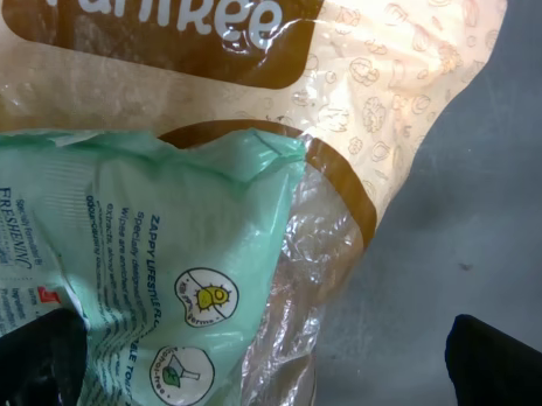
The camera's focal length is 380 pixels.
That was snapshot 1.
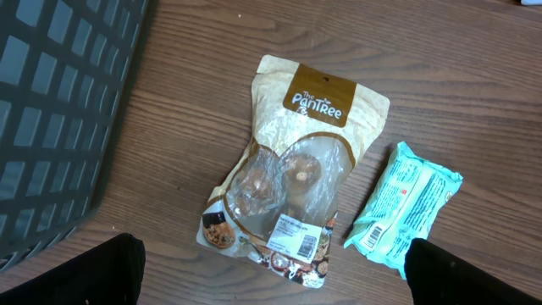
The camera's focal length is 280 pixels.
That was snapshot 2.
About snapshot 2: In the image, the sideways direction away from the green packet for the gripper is left.
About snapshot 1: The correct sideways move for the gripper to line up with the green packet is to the left.
